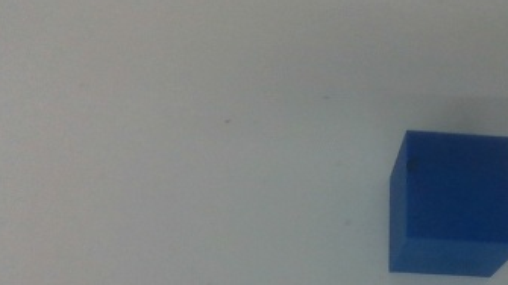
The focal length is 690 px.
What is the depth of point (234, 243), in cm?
33.2
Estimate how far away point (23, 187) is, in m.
0.332
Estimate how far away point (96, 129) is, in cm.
34.5
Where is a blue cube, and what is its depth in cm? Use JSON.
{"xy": [457, 197], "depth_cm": 29.5}
